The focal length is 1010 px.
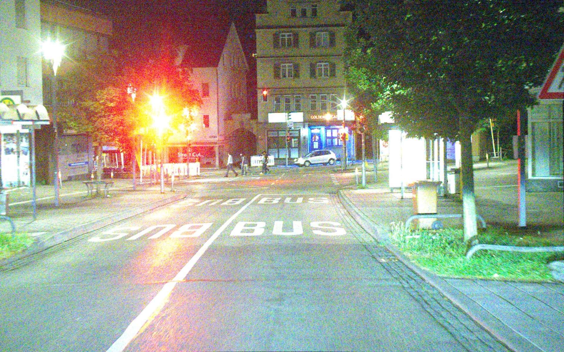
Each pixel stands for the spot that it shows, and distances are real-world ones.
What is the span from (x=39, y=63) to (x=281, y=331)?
44.9 m

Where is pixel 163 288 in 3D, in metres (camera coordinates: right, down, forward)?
(-1.39, 1.37, 11.93)

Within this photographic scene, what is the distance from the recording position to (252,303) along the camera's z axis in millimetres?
10647

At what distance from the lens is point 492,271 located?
1221 cm

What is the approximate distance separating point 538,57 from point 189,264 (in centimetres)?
573

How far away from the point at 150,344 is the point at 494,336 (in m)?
2.96

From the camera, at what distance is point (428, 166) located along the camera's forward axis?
116ft

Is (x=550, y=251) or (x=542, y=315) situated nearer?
(x=542, y=315)

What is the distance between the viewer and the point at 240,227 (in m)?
21.9

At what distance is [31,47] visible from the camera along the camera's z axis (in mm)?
50708

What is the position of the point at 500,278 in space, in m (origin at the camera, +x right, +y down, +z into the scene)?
(2.59, 1.24, 11.83)

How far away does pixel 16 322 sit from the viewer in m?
9.86

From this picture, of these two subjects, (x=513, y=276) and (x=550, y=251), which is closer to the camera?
(x=513, y=276)

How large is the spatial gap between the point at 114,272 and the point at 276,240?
16.8 ft

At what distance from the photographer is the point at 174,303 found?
1059 centimetres

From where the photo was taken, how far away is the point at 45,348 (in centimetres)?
836

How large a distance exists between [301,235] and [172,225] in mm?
5145

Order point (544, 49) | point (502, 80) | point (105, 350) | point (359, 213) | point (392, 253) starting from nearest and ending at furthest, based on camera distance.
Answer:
point (105, 350) → point (544, 49) → point (502, 80) → point (392, 253) → point (359, 213)

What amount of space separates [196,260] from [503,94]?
17.2 ft

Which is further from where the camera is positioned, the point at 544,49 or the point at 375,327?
the point at 544,49

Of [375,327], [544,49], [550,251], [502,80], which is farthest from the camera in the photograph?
[502,80]

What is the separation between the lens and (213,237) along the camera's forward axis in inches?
763

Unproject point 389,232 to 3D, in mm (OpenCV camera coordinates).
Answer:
(1991, 1087, 18343)
